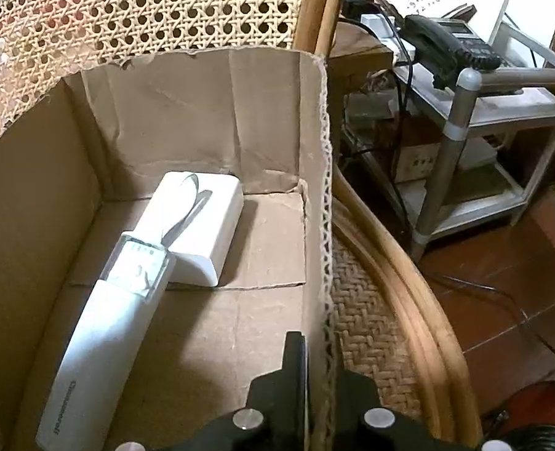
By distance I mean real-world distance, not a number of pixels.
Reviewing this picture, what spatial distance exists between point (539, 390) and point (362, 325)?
1.545 ft

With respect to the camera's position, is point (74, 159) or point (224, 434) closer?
point (224, 434)

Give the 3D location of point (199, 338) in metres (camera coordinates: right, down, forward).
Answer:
(-0.041, 0.057, 0.186)

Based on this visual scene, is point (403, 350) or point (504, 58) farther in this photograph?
point (504, 58)

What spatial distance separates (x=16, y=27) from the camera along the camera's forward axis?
0.228 metres

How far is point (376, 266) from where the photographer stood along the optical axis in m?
0.217

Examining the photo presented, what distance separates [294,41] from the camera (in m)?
0.238

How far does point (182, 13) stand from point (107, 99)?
87mm

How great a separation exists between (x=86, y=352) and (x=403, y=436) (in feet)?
0.427

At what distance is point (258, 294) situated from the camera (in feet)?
0.665

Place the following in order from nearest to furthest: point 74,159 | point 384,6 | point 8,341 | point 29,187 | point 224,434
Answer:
1. point 224,434
2. point 8,341
3. point 29,187
4. point 74,159
5. point 384,6

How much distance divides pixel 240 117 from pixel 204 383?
0.485 ft

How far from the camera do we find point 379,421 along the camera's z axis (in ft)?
0.232

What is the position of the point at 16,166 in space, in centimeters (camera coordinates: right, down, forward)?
(-13.7, -3.3, 16.3)

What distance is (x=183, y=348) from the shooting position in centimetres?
18.1

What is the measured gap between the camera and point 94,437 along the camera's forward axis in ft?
0.423

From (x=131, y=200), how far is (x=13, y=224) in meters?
0.102

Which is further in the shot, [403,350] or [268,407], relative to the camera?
[403,350]

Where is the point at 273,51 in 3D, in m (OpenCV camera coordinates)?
(-0.003, -0.092, 0.187)

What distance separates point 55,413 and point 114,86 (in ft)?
0.597

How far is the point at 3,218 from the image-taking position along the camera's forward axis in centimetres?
15.4

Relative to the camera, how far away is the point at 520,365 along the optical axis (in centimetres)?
58.5

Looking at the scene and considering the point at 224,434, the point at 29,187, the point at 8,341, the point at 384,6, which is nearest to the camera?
the point at 224,434
